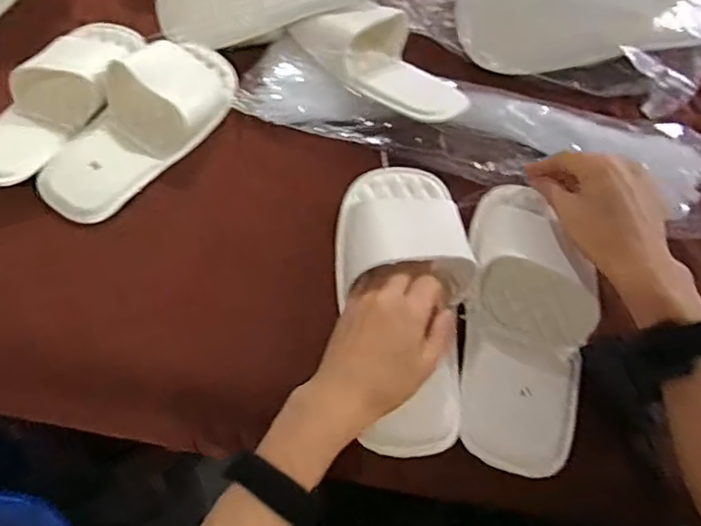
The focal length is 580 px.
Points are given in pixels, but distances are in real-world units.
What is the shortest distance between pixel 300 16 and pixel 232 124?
0.148 m

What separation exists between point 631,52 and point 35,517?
113.5 centimetres

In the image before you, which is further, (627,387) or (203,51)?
(203,51)

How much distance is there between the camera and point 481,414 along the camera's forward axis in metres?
0.440

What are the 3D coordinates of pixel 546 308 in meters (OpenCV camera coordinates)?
(0.158, 0.037, 0.492)

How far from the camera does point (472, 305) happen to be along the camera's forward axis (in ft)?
1.579

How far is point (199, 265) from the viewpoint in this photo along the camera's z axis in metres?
0.497

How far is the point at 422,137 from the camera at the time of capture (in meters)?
0.585

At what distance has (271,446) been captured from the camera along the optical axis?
1.218 feet

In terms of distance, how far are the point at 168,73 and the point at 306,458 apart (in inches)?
15.10

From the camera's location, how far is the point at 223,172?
52.4 centimetres

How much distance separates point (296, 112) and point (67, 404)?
13.61 inches

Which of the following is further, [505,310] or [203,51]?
[203,51]

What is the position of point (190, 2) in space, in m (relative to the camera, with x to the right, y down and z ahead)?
(-0.174, -0.283, 0.615)

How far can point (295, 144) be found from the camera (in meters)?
0.552

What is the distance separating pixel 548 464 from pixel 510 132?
1.044 ft

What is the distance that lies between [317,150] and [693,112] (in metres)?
0.408

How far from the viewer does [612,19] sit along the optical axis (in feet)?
2.119

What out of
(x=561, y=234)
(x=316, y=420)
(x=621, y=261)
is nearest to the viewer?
(x=316, y=420)

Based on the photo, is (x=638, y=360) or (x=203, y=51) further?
(x=203, y=51)

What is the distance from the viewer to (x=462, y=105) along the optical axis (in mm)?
577

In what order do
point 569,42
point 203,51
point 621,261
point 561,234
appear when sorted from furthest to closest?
point 569,42 > point 203,51 > point 561,234 > point 621,261

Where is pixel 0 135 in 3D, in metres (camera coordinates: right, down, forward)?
(-0.321, -0.117, 0.502)
